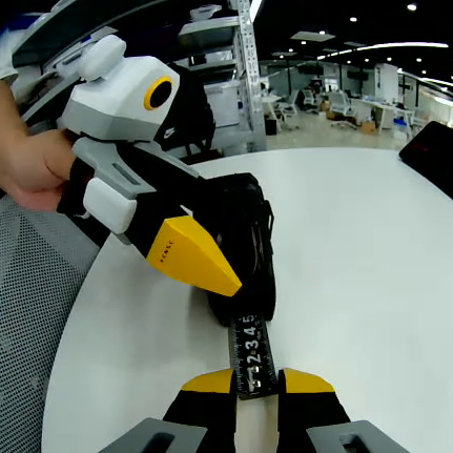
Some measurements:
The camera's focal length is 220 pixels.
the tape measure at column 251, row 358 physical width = 2.2 centimeters
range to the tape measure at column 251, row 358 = 11.4 centimeters
